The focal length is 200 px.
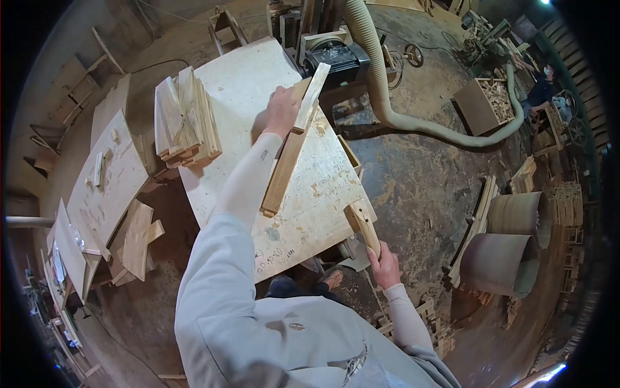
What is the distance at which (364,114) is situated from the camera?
160.3 cm

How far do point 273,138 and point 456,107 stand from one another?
2.378 meters

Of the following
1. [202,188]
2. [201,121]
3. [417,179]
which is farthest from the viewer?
[417,179]

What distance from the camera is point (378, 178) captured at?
1568 mm

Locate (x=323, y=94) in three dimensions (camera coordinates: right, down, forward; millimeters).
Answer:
(76, -610, 1096)

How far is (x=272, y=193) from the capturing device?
54.7 cm

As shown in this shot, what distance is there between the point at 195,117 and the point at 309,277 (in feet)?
4.559

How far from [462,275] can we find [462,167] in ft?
3.764

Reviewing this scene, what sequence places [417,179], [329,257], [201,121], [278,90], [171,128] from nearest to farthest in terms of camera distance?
[171,128]
[201,121]
[278,90]
[329,257]
[417,179]

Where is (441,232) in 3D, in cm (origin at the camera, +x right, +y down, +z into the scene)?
(125.3, 35.5, 160.2)

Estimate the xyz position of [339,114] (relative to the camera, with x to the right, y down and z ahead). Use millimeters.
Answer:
(243, -688, 1591)

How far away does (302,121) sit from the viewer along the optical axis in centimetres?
54.7

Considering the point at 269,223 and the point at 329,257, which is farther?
the point at 329,257

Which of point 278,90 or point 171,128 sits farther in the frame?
point 278,90

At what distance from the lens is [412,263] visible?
155.6 cm

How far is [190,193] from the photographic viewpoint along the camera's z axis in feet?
1.787

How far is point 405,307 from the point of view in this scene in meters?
0.441

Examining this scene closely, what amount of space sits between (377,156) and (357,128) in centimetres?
29.5

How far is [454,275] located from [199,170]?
214.4 centimetres

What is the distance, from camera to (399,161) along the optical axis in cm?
160.4

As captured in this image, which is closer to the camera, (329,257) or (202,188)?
(202,188)

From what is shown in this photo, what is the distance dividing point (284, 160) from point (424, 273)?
68.84 inches

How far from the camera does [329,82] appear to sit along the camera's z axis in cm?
108.1
